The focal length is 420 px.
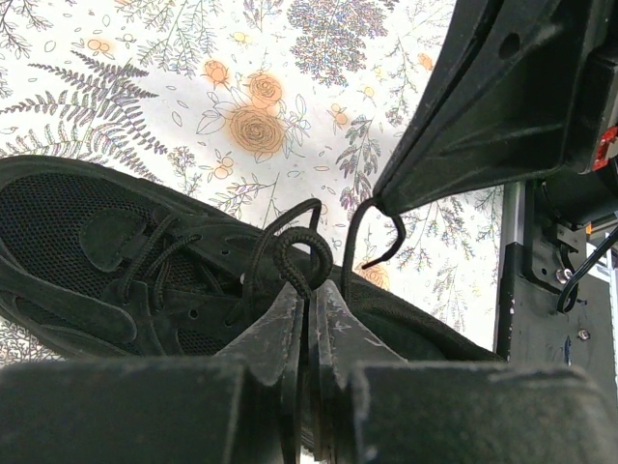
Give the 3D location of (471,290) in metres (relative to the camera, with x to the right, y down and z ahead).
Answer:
(0.134, 0.048, 0.337)

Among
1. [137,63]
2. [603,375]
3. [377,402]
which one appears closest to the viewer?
[377,402]

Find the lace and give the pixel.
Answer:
(303, 230)

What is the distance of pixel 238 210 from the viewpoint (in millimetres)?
287

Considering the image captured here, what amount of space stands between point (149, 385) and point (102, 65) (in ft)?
1.031

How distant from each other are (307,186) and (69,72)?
0.177m

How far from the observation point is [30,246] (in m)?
0.175

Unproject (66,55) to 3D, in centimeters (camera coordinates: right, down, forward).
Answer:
(-16.3, -11.8, 28.1)

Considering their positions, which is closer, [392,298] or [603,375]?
[392,298]

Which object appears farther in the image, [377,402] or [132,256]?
[132,256]

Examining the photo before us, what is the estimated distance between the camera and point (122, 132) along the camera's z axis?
0.905 ft

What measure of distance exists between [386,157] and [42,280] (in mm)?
268

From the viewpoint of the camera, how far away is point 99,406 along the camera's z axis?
1.22 inches

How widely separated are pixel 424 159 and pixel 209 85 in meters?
0.208

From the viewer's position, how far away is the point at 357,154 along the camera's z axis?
34.5 cm

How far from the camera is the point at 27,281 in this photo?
0.174m

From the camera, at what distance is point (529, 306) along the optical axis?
350 mm

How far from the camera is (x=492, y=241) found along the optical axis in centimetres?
36.6
